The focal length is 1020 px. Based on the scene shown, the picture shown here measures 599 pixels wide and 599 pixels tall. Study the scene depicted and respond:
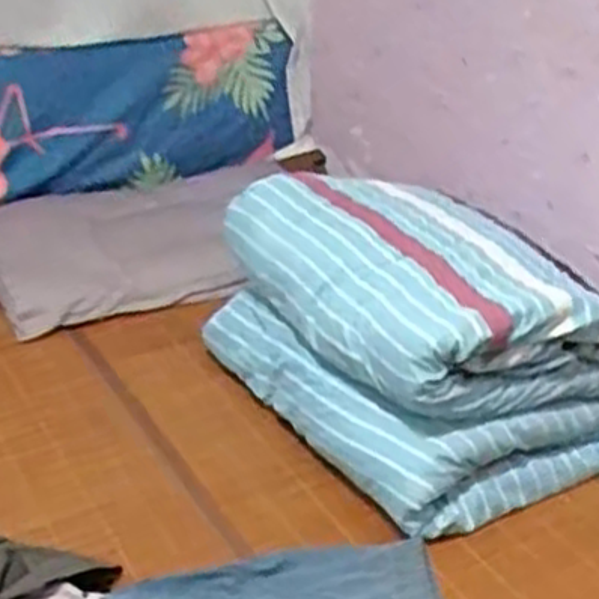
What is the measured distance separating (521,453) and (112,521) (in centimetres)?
61.6

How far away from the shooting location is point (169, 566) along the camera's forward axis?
4.652 ft

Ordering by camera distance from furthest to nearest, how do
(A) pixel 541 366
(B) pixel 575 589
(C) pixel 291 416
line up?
(C) pixel 291 416 > (A) pixel 541 366 > (B) pixel 575 589

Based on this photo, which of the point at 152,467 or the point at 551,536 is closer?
the point at 551,536

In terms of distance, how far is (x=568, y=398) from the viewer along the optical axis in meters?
1.511

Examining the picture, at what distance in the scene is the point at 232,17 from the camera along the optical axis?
94.52 inches

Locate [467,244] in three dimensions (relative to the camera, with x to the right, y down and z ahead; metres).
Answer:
(0.269, -0.088, 1.618)

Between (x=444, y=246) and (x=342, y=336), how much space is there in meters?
0.244

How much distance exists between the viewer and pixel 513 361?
143.0cm

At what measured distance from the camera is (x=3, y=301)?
208.4 cm

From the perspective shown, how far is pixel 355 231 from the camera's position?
1652mm

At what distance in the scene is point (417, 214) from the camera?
171.3 centimetres

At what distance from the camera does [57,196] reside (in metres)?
2.239

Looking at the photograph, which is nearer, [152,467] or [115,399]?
[152,467]

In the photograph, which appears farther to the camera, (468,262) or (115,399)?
(115,399)

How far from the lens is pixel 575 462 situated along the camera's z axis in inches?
60.96

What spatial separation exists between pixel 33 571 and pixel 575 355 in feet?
2.647

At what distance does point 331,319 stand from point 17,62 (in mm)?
1090

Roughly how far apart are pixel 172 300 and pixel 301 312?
0.487 metres

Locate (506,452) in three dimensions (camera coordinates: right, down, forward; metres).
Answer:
(0.307, 0.227, 1.480)

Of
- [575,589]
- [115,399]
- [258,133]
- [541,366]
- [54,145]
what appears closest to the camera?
[575,589]

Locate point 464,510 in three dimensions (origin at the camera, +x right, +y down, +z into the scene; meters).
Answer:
(0.237, 0.306, 1.440)

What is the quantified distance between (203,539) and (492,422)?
44.5cm
